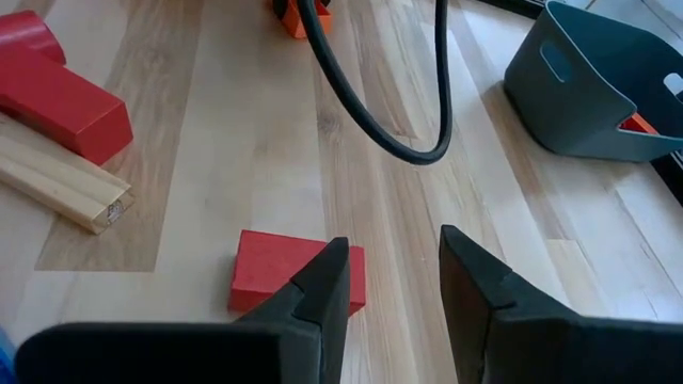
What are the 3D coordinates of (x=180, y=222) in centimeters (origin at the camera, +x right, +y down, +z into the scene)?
(-8.6, 1.5, 17.9)

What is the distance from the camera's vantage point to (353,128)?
262mm

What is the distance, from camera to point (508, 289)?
0.068 meters

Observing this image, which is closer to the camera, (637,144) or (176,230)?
(176,230)

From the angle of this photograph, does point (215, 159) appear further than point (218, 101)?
No

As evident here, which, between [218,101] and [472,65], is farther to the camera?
[472,65]

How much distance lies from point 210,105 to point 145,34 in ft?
0.251

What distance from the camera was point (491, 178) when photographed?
28.4 centimetres

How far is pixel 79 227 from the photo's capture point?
0.529ft

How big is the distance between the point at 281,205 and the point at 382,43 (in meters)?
0.220

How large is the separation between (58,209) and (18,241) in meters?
0.019

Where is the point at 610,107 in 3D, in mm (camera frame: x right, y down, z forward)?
(212, -69, 273)

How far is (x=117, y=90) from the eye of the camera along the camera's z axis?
0.686 feet

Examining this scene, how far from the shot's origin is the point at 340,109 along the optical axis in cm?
26.8

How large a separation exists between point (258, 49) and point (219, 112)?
79 millimetres

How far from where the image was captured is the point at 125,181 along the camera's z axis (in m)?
0.181

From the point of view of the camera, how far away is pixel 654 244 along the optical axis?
31.2cm
